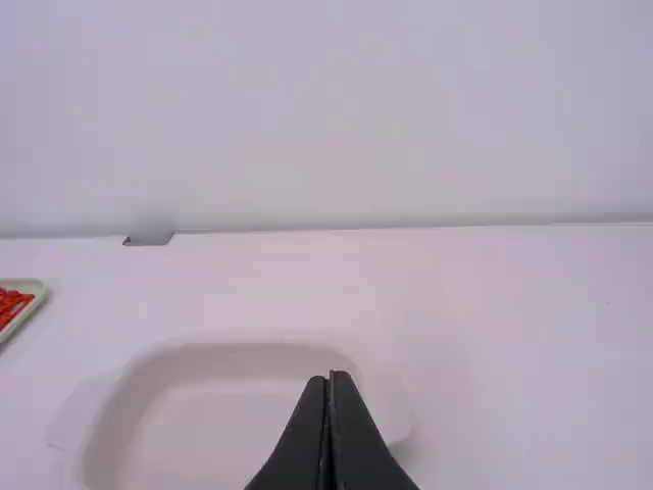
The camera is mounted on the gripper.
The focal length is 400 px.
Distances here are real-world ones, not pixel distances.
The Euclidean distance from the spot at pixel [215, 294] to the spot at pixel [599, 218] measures 0.567 m.
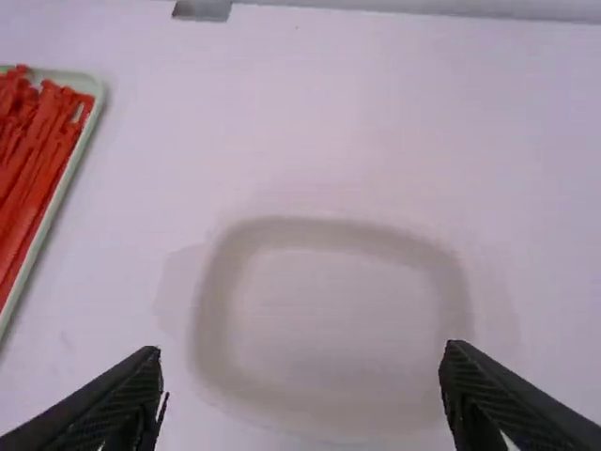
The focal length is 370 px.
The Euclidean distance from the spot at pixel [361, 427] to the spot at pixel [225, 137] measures 0.263 m.
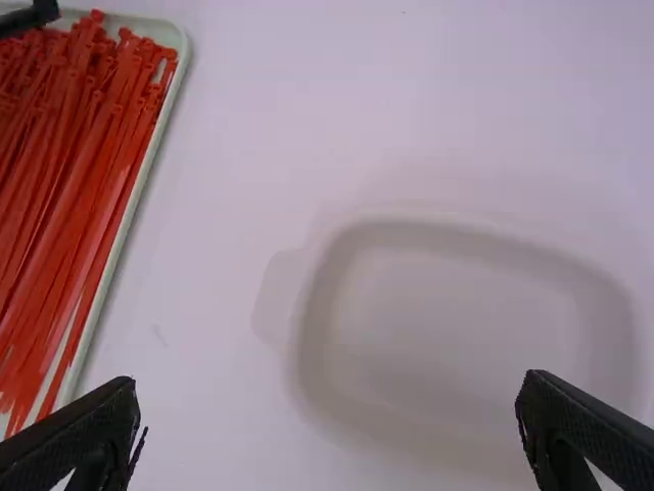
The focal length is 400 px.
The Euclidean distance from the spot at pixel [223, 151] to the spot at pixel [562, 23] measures 0.272 m.
